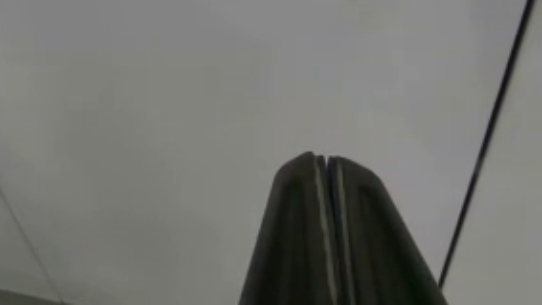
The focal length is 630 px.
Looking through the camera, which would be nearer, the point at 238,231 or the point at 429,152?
the point at 429,152

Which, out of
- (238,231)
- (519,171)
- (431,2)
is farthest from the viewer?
(238,231)

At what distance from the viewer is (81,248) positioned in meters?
0.61

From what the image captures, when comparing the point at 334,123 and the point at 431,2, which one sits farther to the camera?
the point at 334,123

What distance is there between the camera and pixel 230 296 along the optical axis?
2.021 ft

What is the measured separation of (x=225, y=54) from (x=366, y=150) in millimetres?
116

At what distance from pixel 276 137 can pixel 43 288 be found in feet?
1.31

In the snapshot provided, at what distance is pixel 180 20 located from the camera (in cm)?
38.1

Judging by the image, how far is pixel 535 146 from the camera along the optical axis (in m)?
0.40

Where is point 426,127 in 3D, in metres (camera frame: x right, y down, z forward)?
(0.100, -0.015, 0.403)

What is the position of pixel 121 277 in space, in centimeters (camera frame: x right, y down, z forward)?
(-15.2, 12.8, 63.4)

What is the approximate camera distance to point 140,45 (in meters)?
0.40

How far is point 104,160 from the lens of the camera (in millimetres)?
498

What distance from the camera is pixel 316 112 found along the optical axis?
16.21 inches

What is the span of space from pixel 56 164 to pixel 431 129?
0.986ft

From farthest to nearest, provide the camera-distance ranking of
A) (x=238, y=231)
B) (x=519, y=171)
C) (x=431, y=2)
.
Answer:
(x=238, y=231), (x=519, y=171), (x=431, y=2)

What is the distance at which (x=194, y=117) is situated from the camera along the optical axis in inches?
17.33

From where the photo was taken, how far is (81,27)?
1.322ft

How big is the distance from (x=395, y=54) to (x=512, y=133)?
0.311 feet

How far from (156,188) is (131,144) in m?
0.05

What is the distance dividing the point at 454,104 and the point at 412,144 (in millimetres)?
44

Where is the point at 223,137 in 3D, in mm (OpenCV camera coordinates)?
(-33, -10, 447)
